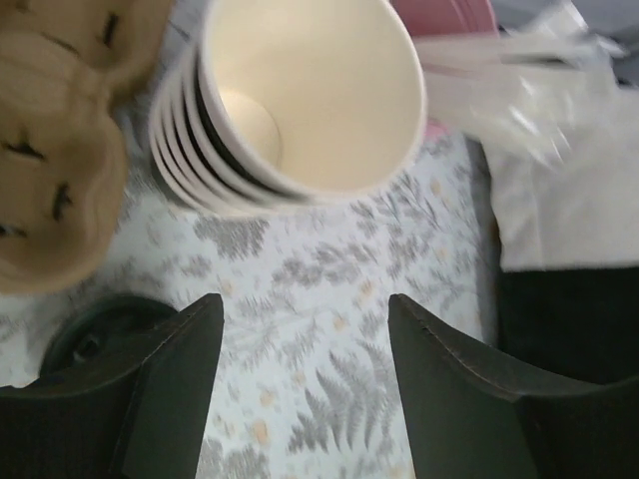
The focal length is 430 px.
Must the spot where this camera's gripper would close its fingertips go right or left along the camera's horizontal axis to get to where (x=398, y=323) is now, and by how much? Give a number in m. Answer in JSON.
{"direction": "right", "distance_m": 0.029}

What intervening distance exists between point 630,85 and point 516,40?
27.4cm

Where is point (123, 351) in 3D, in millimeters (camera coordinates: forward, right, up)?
(91, -42, -24)

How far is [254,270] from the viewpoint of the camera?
34.3cm

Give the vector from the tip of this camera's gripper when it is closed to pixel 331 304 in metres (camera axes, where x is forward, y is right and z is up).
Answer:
(0.228, 0.015, -0.037)

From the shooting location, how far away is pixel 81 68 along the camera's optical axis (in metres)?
0.221

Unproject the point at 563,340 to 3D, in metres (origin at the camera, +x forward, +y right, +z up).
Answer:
(0.398, 0.227, -0.094)

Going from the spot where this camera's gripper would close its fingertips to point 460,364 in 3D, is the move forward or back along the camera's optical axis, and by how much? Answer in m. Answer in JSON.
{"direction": "back", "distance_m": 0.065}

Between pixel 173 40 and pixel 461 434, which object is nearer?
pixel 461 434

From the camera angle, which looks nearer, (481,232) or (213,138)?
(213,138)

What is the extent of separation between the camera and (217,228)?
0.329 metres

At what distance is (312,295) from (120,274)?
0.500ft

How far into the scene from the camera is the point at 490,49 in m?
0.184

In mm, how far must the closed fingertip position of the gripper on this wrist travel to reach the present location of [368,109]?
89

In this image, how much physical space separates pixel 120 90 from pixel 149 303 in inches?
4.82

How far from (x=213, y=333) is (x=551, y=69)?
164 mm

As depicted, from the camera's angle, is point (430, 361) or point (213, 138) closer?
point (430, 361)

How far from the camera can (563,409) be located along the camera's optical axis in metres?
0.047

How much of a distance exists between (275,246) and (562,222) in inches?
10.37

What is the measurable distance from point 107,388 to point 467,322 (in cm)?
44.2

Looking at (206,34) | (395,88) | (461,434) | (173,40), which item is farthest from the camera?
(173,40)

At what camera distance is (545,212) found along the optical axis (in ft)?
1.323

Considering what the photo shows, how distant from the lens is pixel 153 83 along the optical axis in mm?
306

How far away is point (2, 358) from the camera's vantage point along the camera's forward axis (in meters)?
0.261

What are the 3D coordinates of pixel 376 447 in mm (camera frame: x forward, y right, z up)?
(399, 54, -195)

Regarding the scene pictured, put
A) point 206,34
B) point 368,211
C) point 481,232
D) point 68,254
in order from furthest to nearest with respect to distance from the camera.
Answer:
point 481,232 → point 368,211 → point 68,254 → point 206,34

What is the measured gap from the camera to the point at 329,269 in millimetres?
377
